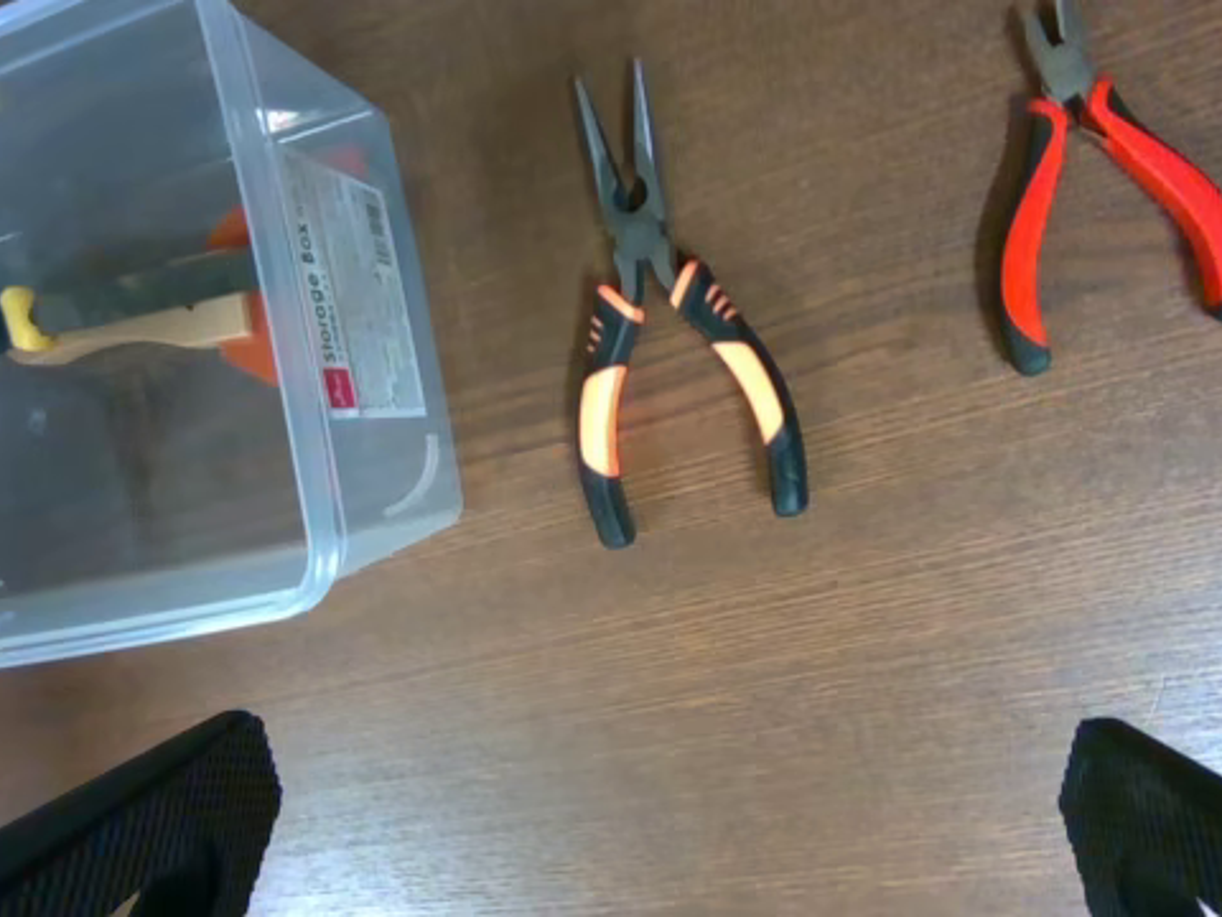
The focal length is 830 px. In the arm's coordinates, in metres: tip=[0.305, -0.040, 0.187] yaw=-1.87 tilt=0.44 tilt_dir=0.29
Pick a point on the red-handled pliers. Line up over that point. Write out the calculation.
Red-handled pliers: at (1078, 90)
Spot straight below the gripper: (814, 521)
Error right in the picture ≈ 0.078 m
Error up in the picture ≈ 0.135 m
Picture right, in the arm's axes = (cos(yaw), sin(yaw)) = (cos(-1.87), sin(-1.87)) = (-0.295, -0.956)
Picture up, in the arm's axes = (-sin(yaw), cos(yaw)) = (0.956, -0.295)
Move = error right × picture right + error up × picture up = 0.078 × (-0.295, -0.956) + 0.135 × (0.956, -0.295) = (0.106, -0.114) m
Target = tip + move = (0.305, -0.040) + (0.106, -0.114) = (0.411, -0.154) m
Distance to move = √(0.106² + (-0.114)²) = 0.156 m
Lined up before moving (within 0.02 m)? 0.156 ≥ 0.02, so no
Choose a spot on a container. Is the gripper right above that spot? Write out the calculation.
Container: at (128, 497)
Spot straight below the gripper: (814, 521)
Error right in the picture ≈ -0.298 m
Error up in the picture ≈ -0.003 m
Picture right, in the arm's axes = (cos(yaw), sin(yaw)) = (cos(-1.87), sin(-1.87)) = (-0.295, -0.956)
Picture up, in the arm's axes = (-sin(yaw), cos(yaw)) = (0.956, -0.295)
Move = error right × picture right + error up × picture up = -0.298 × (-0.295, -0.956) + (-0.003) × (0.956, -0.295) = (0.085, 0.286) m
Target = tip + move = (0.305, -0.040) + (0.085, 0.286) = (0.390, 0.246) m
Distance to move = √(0.085² + 0.286²) = 0.298 m
Lined up (within 0.02 m)? 0.298 ≥ 0.02, so no
